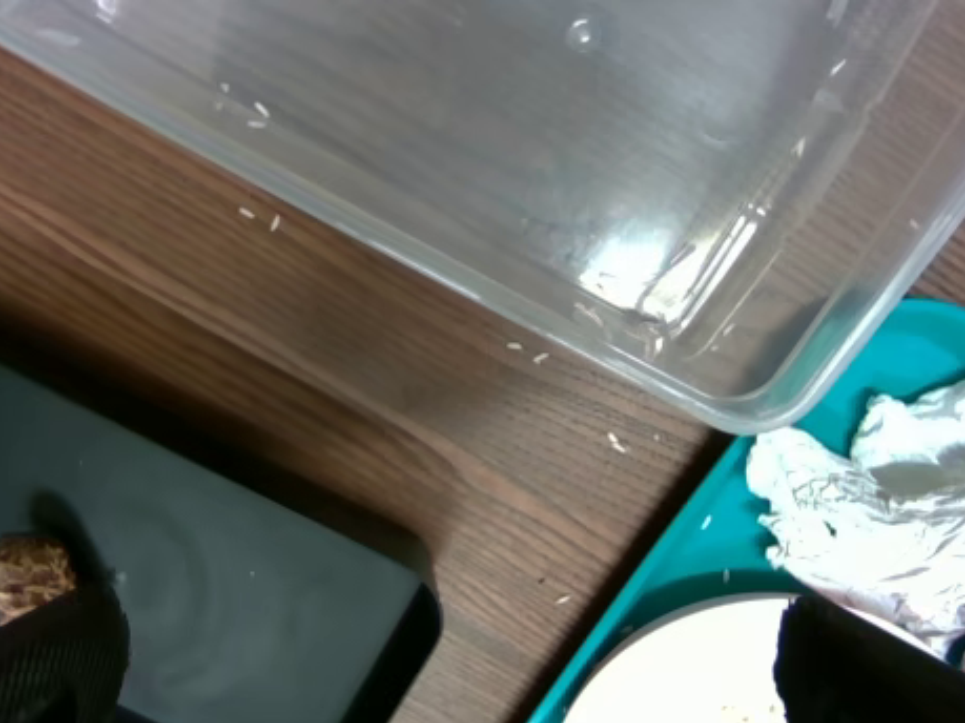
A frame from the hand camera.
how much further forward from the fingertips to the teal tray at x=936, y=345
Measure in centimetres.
17.3 cm
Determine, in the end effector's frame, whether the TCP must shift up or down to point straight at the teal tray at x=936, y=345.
down
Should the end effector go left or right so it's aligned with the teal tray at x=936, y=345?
right
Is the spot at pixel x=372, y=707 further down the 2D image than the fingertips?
yes
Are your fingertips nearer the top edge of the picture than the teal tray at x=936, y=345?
no
